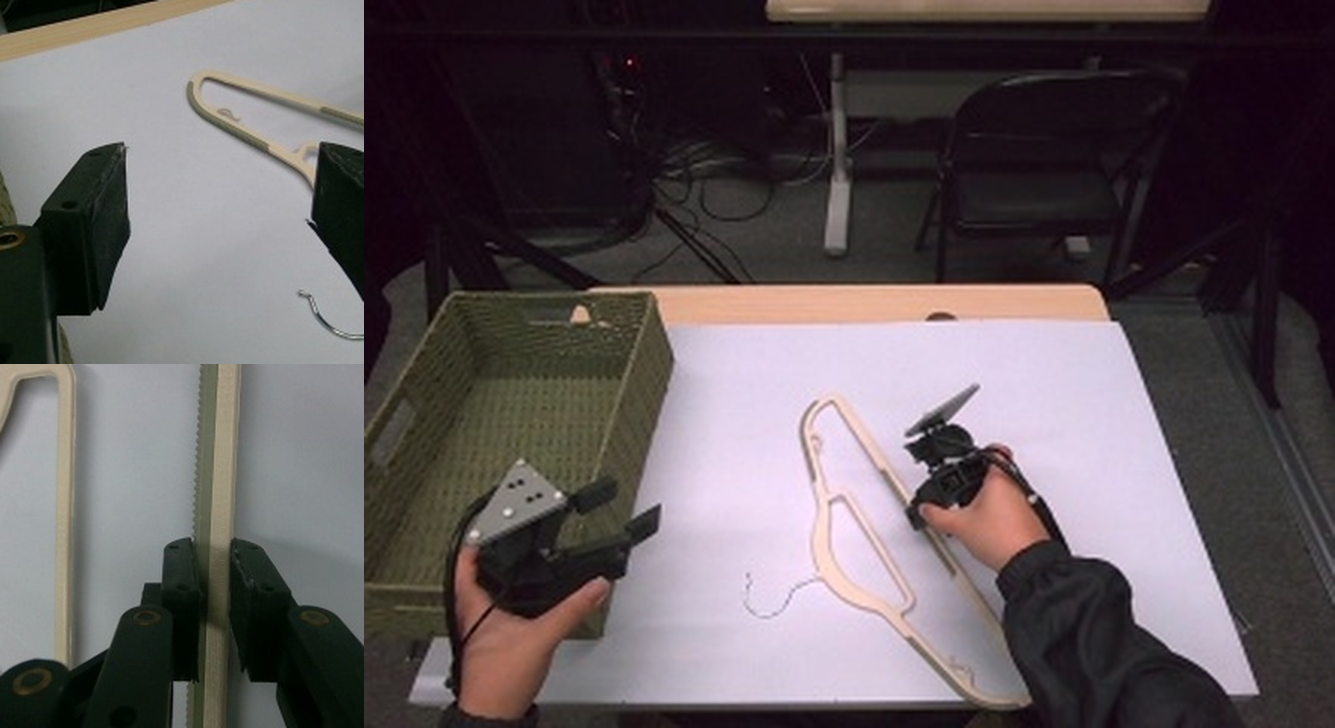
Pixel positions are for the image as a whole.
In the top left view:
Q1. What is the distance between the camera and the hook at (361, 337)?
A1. 226 millimetres

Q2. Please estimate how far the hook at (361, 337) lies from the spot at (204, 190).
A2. 148 millimetres

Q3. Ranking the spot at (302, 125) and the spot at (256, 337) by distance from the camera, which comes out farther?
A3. the spot at (302, 125)

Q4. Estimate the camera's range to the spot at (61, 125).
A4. 347 millimetres

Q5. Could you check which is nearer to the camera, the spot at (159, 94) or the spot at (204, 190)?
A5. the spot at (204, 190)

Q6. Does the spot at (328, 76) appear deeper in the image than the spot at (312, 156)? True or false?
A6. true

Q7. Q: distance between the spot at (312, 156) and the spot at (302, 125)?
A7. 42 millimetres

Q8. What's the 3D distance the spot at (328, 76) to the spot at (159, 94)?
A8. 195 millimetres

